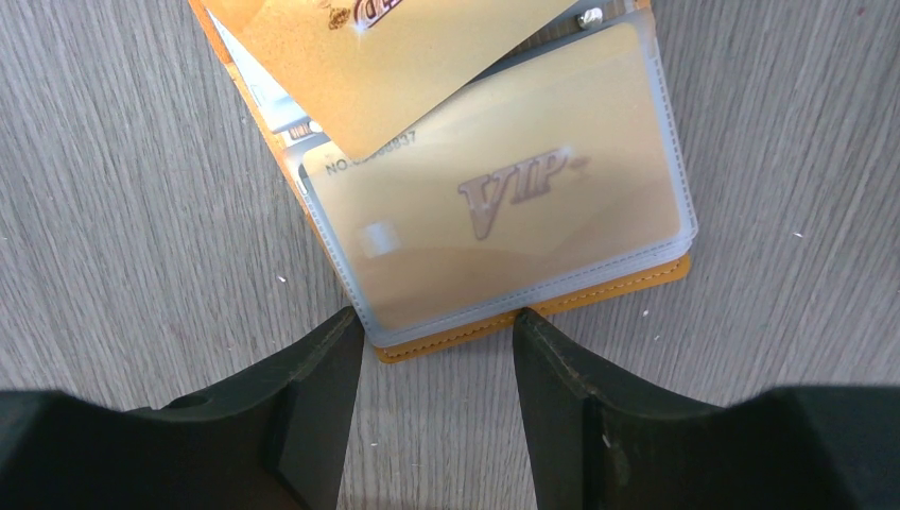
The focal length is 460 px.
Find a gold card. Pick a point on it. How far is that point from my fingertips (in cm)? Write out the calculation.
Where the fingertips would meet: pixel (435, 316), depth ≈ 14.9 cm
Gold card: pixel (517, 191), depth ≈ 11.7 cm
Forward = object depth − fingertip depth = 11.7 − 14.9 = -3.2 cm
Right of the fingertips ≈ 2.1 cm
Down from the fingertips ≈ -3.5 cm
Distance = √(forward² + right² + down²) = √((-3.2)² + 2.1² + (-3.5)²) = 5.2 cm
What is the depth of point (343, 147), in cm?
10.9
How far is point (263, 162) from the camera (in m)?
0.128
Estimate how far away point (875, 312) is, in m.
0.155
